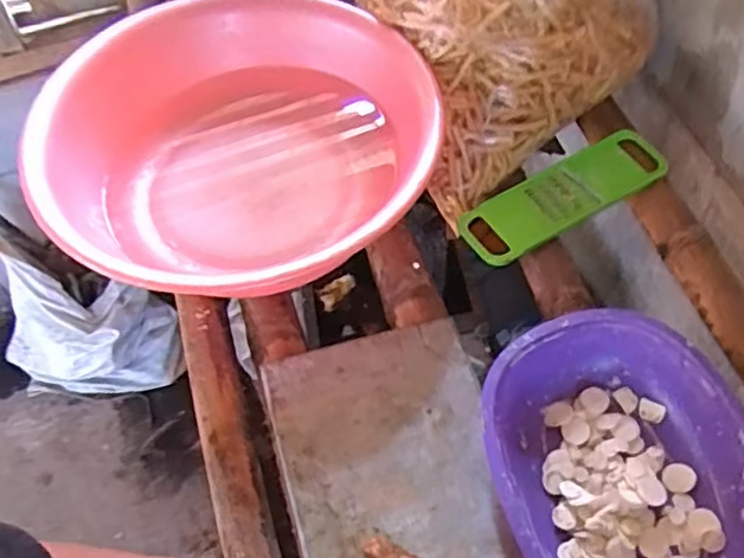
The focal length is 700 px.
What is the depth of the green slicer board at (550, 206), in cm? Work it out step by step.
Edges: (470, 248), (654, 147)
True span: about 24.0 cm
Apparent span = sqrt((654 - 470)^2 + (248 - 147)^2) = 210 px
Distance = focal length * true span / apparent span = 700 * 24.0 / 210 = 80.0 cm
